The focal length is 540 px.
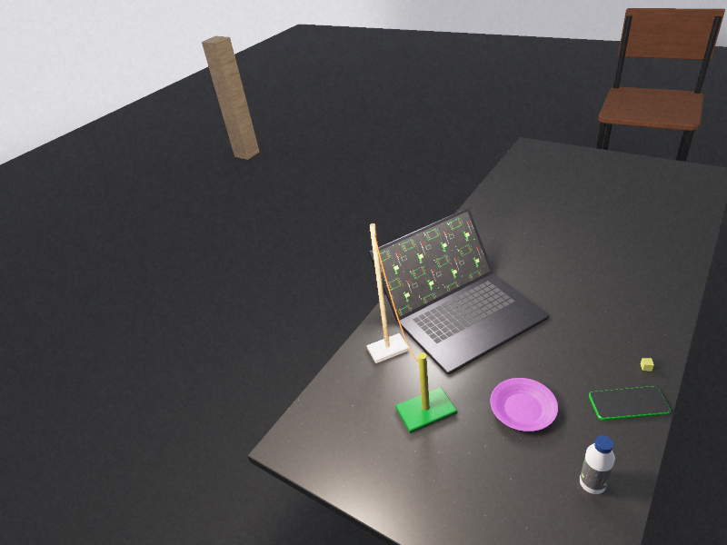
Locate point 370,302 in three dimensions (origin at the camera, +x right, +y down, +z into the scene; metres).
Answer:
(0.031, 0.139, 2.456)

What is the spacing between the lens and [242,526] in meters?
1.703

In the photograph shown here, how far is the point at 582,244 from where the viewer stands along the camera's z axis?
164.3 centimetres

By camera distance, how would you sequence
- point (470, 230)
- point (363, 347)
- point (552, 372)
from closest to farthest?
point (552, 372), point (363, 347), point (470, 230)

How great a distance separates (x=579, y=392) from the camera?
4.026 feet

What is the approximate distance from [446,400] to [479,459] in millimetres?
155

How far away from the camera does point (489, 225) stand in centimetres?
177.6

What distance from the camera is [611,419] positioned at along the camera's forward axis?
1.161 metres

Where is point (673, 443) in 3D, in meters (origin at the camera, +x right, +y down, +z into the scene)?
(1.013, 0.559, 1.754)

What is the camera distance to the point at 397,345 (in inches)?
54.52

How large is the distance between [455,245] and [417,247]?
0.121 meters

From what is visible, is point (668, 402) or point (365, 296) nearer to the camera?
point (668, 402)

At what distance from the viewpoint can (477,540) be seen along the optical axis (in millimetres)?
999

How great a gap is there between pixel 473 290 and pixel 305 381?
90.8 cm

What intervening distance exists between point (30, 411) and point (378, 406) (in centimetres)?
168.4

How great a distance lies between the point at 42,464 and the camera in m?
1.973

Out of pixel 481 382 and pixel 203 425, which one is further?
pixel 203 425
